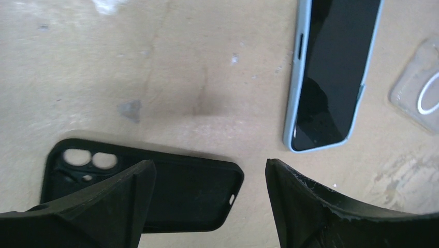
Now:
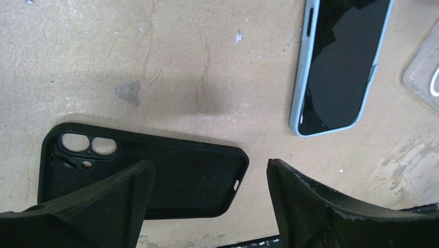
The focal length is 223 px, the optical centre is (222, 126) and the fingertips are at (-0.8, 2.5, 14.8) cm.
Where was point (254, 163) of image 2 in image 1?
[249, 178]
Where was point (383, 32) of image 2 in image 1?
[369, 55]
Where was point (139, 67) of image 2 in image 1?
[140, 87]
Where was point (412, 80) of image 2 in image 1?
[400, 99]
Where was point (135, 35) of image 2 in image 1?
[138, 58]
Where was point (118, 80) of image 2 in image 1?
[120, 99]
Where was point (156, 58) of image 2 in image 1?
[157, 78]
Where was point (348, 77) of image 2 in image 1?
[338, 96]
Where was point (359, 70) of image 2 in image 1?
[348, 89]
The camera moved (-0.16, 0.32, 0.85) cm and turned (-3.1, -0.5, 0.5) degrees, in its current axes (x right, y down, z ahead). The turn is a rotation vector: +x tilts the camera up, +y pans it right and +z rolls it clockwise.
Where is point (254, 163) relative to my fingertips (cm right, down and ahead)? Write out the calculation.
Match in image 1: (249, 178)
Lens distortion: small
Without the rotation = (249, 178) rotated by (3.1, 0.5, -0.5) degrees = (251, 165)
Shift in x = 251 - 254 = -3 px, too small to triangulate
Estimated depth ≈ 21.6 cm
Right of the camera ≈ 3.0 cm
Down from the camera ≈ 3.7 cm
Offset = (right, down, depth) - fingertips = (3.0, 3.7, 21.6) - (-0.8, 2.5, 14.8) = (3.8, 1.2, 6.8) cm
Would closing now pinch that exact spot? no
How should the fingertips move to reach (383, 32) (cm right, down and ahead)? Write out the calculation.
Match in image 1: (369, 55)
Lens distortion: small
Without the rotation = (369, 55) rotated by (3.1, 0.5, -0.5) degrees = (374, 40)
Shift in x = 374 - 383 = -9 px, too small to triangulate
Estimated depth ≈ 18.2 cm
Right of the camera ≈ 13.3 cm
Down from the camera ≈ -7.8 cm
Offset = (right, down, depth) - fingertips = (13.3, -7.8, 18.2) - (-0.8, 2.5, 14.8) = (14.1, -10.3, 3.4) cm
Would closing now pinch that exact spot? no
